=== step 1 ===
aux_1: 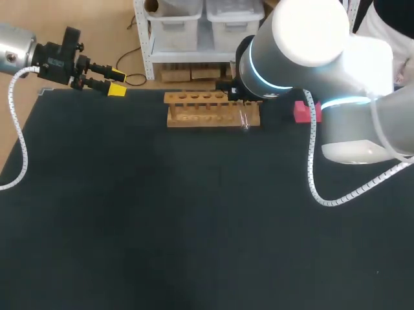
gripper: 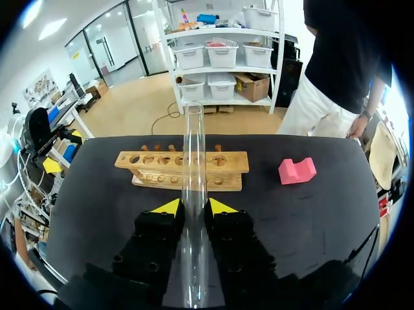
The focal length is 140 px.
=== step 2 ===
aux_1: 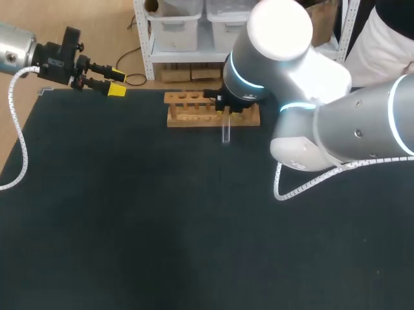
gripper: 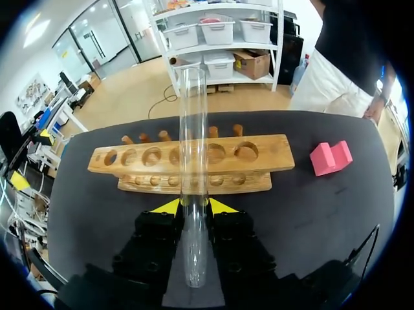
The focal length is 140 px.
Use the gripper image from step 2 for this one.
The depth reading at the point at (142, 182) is 0.19 meters.
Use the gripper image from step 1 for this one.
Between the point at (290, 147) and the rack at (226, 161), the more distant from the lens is the point at (290, 147).
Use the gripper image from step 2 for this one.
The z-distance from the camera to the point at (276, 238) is 0.13 meters.
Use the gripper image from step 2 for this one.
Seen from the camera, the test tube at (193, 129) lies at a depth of 0.10 meters.
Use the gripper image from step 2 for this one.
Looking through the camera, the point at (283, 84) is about 1.36 meters away.
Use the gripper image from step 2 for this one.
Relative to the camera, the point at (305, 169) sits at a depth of 0.17 meters.
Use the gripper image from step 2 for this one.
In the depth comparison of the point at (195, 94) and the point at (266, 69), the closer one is the point at (195, 94).
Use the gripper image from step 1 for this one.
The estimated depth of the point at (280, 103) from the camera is 1.51 meters.
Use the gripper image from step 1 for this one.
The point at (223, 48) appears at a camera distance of 0.94 meters.
